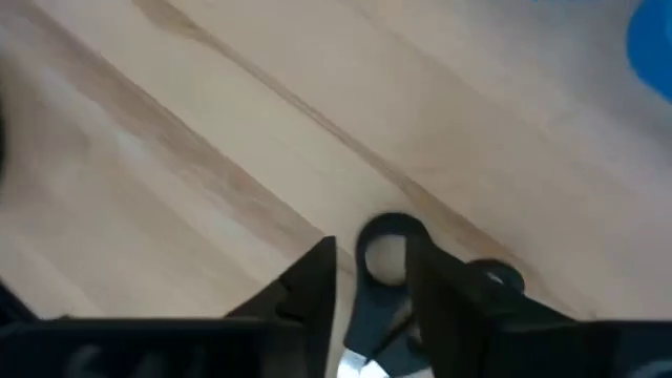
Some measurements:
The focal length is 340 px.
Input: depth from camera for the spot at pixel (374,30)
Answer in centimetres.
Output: 14.2 cm
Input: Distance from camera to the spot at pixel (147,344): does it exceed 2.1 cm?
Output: yes
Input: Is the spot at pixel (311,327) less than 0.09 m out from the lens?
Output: yes
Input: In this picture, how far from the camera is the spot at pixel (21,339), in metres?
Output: 0.034 m
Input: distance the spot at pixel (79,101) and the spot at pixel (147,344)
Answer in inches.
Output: 8.3 in
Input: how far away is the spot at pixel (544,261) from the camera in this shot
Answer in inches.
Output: 5.3 in
